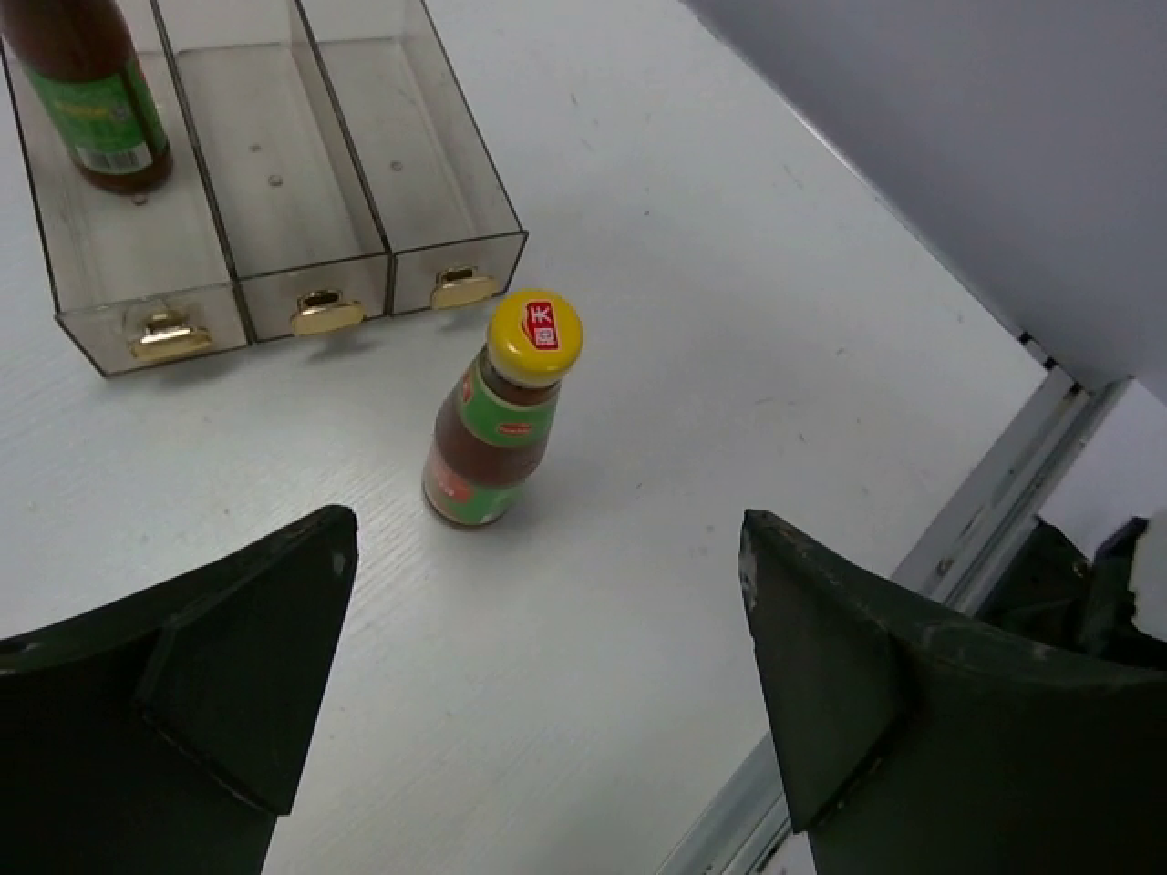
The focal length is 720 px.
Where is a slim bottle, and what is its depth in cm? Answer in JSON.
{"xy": [70, 44], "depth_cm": 33.2}
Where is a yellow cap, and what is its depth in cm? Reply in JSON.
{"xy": [537, 329], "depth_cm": 24.6}
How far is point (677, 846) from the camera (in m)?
0.379
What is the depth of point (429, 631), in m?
0.384
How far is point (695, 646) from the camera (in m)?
0.420
